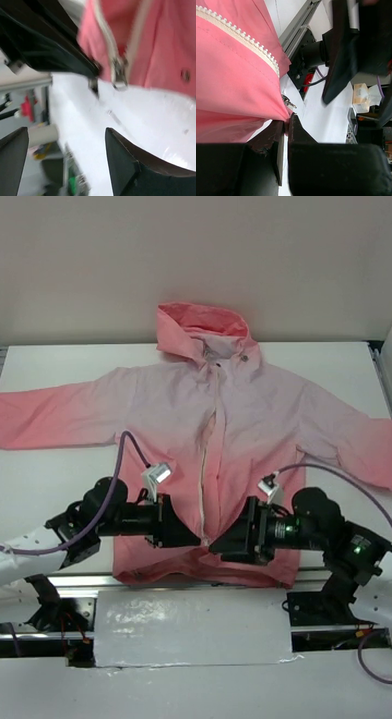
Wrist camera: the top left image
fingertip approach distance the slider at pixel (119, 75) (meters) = 0.033
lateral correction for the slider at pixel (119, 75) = right
